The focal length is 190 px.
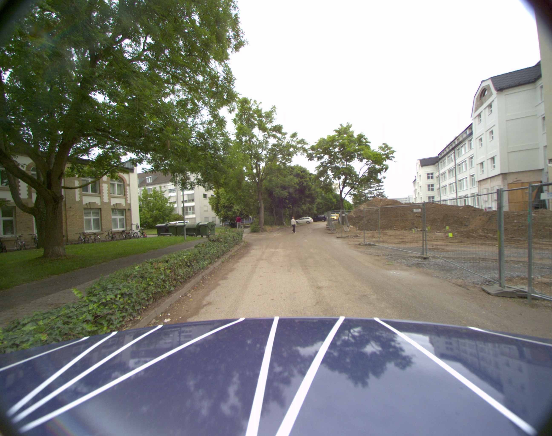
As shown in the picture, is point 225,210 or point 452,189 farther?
point 452,189

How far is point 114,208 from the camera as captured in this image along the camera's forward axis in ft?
65.2

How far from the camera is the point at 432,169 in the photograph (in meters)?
64.9

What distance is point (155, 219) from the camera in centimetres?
3670

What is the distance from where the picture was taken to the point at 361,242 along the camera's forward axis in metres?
12.2

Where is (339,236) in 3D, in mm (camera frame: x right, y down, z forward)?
(4588, 1204, 14130)

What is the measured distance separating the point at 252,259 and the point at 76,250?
11.2 metres

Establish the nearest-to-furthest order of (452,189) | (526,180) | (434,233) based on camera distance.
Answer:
(434,233) < (526,180) < (452,189)

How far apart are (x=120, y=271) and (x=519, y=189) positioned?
4227cm

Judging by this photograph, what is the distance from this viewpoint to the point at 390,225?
1737 centimetres

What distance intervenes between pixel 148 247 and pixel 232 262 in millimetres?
7254

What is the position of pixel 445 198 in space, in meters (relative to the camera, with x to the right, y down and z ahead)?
(50.02, -6.41, 57.59)

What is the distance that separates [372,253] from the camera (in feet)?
29.6

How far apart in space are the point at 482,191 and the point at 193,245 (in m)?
43.2

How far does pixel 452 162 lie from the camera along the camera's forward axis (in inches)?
2011

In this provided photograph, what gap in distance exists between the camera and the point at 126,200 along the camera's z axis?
20894 millimetres

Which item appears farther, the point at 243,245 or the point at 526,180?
the point at 526,180

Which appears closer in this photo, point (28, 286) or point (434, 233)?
point (28, 286)

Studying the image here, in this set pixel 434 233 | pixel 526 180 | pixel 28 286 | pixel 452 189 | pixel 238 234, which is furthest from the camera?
pixel 452 189

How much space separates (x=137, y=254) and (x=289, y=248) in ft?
24.6

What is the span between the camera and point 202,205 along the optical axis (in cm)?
4900

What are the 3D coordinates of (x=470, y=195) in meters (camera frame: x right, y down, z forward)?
(42.34, -5.42, 42.34)

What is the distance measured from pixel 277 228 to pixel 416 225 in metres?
14.9
